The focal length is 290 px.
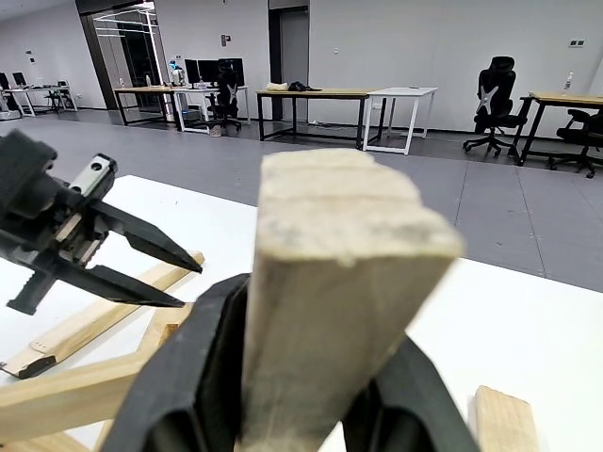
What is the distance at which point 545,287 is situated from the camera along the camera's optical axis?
0.335 meters

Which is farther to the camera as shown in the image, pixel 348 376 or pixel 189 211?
pixel 189 211

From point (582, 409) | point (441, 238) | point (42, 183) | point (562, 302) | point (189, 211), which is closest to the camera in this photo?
point (441, 238)

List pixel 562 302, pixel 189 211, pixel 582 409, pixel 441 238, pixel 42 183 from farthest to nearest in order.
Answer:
pixel 189 211, pixel 562 302, pixel 582 409, pixel 42 183, pixel 441 238

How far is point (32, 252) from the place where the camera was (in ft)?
0.531

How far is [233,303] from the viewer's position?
6.8cm

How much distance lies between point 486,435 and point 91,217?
30.4 centimetres

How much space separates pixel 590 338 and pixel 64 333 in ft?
1.729

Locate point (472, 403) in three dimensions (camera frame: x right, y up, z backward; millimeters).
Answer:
(141, -130, -233)

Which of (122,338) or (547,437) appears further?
(122,338)

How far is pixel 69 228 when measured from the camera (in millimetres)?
176

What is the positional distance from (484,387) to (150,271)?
37.8 centimetres

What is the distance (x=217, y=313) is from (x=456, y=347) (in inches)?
11.23

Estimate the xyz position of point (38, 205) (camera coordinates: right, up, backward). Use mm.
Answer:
(-145, 21, -158)

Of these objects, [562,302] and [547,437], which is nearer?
[547,437]

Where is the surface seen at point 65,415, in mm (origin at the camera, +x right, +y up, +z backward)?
(-132, -97, -160)

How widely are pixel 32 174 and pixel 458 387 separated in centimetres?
33.7

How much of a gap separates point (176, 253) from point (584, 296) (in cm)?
43.2

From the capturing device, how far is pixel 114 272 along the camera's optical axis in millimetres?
191

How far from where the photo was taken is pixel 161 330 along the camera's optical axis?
0.291 m

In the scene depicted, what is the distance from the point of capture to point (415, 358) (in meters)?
0.063

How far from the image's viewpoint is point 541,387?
0.791 feet

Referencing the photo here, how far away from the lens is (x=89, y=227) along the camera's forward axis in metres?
0.193
